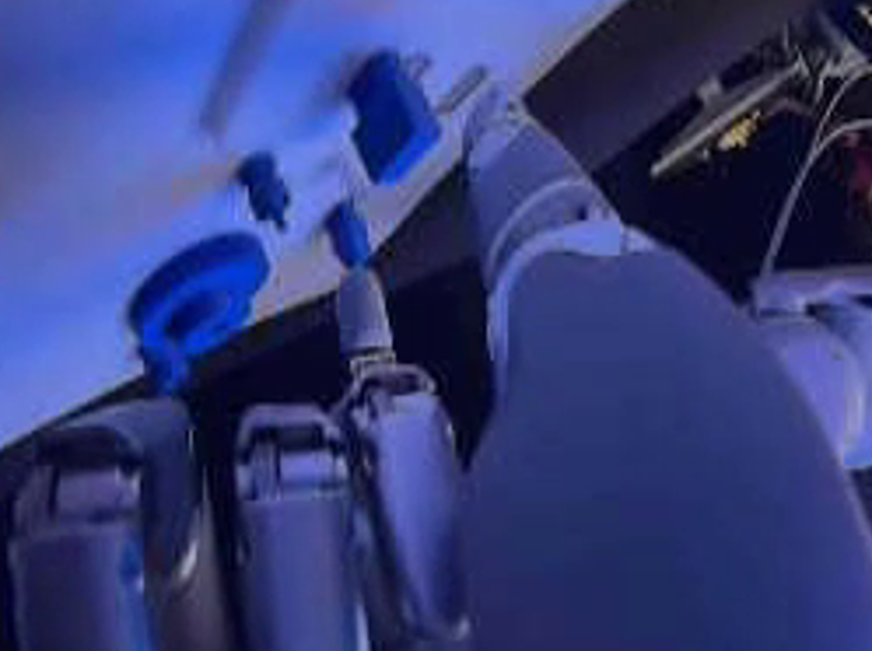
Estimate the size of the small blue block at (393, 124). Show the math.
True span: about 3.1 cm
Opposite edges: (368, 62), (411, 169)
Apparent span = sqrt((411 - 368)^2 + (169 - 62)^2) = 115 px
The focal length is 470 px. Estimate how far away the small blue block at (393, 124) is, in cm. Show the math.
Distance = focal length * true span / apparent span = 470 * 3.1 / 115 = 12.7 cm
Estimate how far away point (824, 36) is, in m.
0.926
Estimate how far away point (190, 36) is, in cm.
8.1
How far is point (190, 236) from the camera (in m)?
0.148
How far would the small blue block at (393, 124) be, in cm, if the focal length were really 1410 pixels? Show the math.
Distance = focal length * true span / apparent span = 1410 * 3.1 / 115 = 38.0 cm
